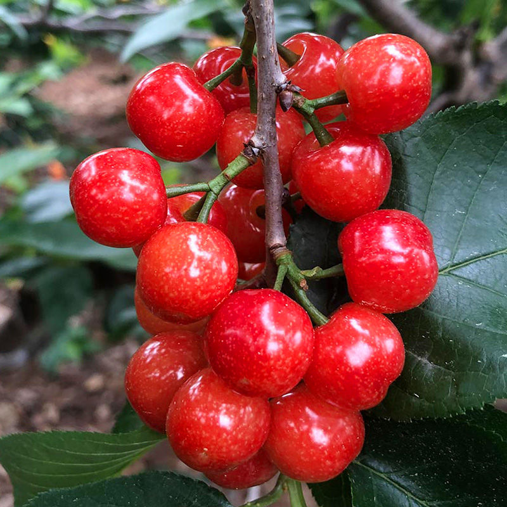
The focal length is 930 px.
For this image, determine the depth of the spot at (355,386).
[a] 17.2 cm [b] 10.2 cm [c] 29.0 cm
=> a
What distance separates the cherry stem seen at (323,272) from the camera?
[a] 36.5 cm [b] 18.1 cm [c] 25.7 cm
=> b
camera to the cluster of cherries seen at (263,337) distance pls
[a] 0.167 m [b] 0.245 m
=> a
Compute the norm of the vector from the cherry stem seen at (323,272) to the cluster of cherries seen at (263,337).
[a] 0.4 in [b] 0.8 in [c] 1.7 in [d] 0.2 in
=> b
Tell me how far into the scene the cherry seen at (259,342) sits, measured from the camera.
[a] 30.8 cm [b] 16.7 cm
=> b
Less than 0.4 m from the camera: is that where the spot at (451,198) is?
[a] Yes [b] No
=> a
